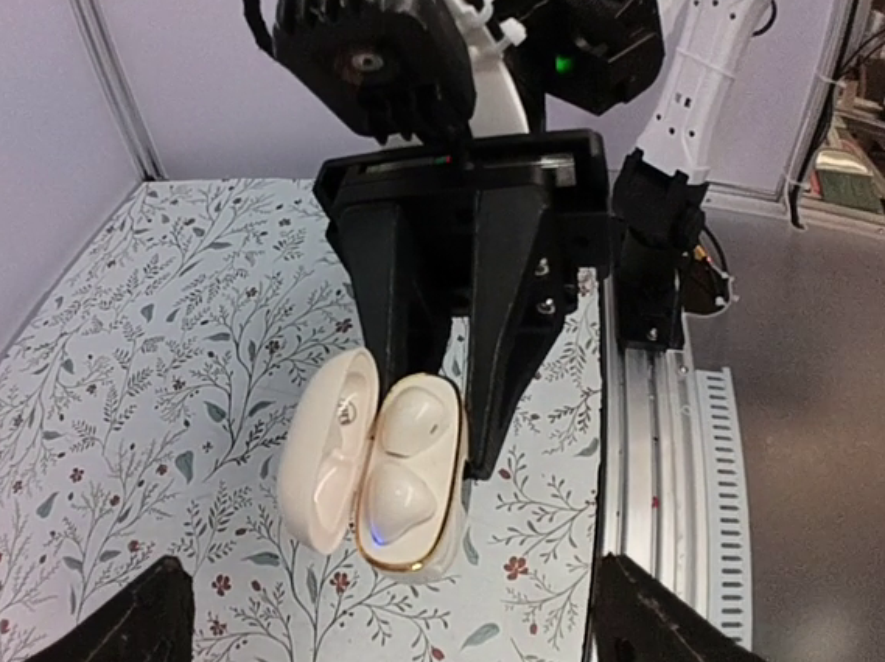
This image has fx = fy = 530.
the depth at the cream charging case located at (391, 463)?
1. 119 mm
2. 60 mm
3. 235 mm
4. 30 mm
1.
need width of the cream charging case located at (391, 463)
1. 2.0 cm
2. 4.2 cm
2.
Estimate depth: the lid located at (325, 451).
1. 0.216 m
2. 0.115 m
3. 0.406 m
2.
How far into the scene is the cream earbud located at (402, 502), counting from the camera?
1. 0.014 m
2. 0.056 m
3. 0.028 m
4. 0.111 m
4.
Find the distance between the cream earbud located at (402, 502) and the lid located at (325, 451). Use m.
0.020 m
